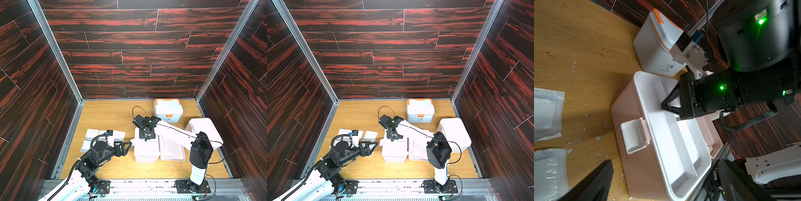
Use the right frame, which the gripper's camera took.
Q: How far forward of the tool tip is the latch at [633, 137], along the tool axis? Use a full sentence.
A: In the gripper's forward direction, the gap from the tips to the latch at [633, 137] measures 0.068 meters.
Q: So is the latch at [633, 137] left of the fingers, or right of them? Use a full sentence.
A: Compared with the jaws, the latch at [633, 137] is off to the left.
